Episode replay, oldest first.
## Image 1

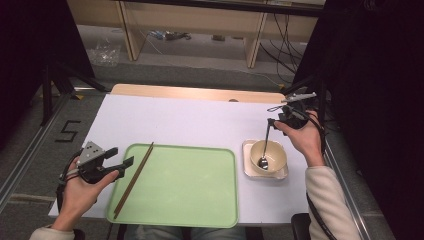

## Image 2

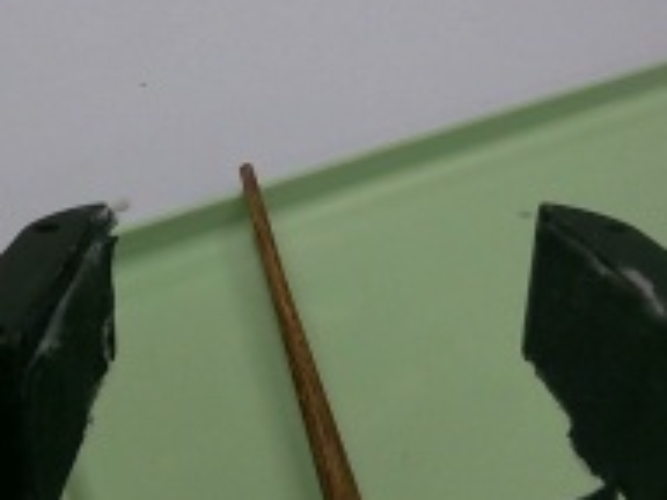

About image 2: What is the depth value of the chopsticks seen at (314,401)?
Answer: 20.7 cm
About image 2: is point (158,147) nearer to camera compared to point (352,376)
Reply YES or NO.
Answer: NO
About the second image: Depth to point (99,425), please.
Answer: 19.6 cm
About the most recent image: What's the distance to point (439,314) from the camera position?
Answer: 23.6 cm
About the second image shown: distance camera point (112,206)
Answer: 25.1 cm
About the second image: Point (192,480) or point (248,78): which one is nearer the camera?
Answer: Point (192,480)
